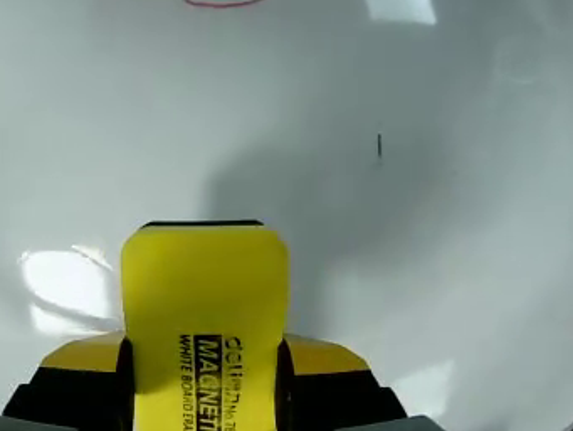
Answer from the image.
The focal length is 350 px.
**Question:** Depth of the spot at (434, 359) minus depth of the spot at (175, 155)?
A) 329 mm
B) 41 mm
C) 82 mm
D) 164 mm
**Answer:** B) 41 mm

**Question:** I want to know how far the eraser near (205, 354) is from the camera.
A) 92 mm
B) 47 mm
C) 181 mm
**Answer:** A) 92 mm

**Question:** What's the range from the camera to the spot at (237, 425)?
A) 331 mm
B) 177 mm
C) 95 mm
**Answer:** C) 95 mm

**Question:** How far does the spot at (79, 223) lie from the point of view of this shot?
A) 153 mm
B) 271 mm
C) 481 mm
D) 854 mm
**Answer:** A) 153 mm

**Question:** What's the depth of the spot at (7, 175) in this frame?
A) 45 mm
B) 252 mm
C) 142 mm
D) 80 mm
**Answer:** C) 142 mm

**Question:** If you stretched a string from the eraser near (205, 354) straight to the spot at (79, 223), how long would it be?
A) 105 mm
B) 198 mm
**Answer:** A) 105 mm

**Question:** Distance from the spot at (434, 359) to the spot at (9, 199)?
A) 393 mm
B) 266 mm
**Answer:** B) 266 mm

